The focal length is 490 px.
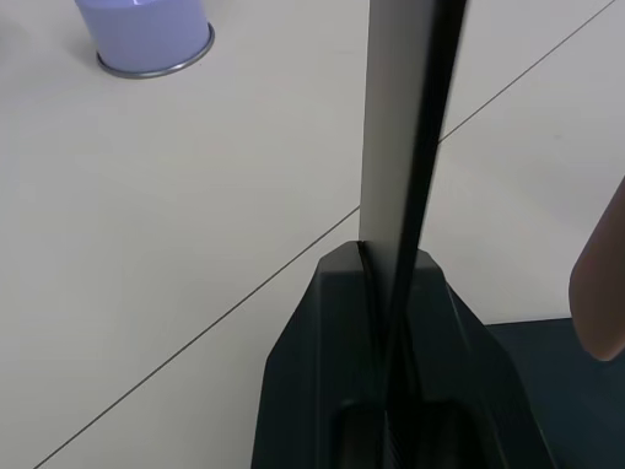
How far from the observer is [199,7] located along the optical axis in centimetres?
27.8

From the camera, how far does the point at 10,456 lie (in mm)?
157

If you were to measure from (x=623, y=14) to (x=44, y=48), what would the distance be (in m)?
0.362

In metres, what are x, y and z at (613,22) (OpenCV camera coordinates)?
(0.176, -0.124, 0.267)

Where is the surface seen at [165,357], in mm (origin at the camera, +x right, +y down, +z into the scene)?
(-51, 43, 172)

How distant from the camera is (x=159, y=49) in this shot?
282 mm

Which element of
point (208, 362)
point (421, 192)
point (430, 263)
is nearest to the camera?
point (421, 192)

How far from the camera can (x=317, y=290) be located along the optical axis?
0.073 metres

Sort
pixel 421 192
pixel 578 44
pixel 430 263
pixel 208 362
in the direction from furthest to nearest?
pixel 578 44, pixel 208 362, pixel 430 263, pixel 421 192

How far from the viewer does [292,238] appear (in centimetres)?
19.8

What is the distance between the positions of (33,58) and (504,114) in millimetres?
288

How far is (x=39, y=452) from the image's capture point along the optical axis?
0.157 meters

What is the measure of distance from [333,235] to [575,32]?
19.5cm

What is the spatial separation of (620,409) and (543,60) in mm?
187

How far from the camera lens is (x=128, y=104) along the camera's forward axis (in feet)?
0.879

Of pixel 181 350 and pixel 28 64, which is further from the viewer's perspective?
pixel 28 64

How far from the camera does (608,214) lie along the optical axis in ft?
0.314

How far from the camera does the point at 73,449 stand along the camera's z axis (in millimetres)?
156

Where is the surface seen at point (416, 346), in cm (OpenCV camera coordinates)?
(1.4, 1.5, 6.4)

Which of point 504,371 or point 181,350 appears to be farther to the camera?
point 181,350

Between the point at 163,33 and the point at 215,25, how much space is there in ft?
0.152

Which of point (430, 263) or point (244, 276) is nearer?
point (430, 263)

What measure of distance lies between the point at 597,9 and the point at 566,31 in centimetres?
3.3
